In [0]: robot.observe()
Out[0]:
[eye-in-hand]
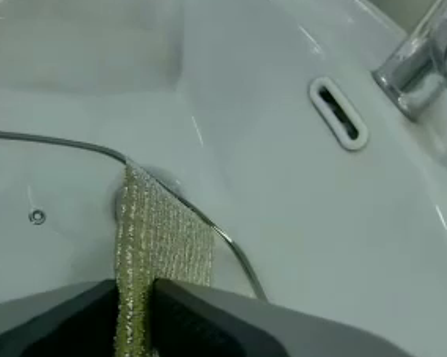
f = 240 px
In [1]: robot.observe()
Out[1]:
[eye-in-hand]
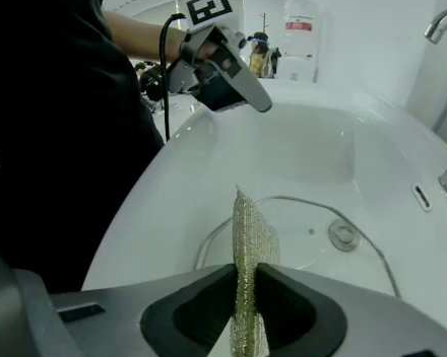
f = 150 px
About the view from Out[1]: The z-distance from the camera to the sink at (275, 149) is 40 centimetres.
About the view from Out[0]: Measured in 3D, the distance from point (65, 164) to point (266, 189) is 17 centimetres.
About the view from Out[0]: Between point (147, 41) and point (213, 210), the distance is 24 centimetres.
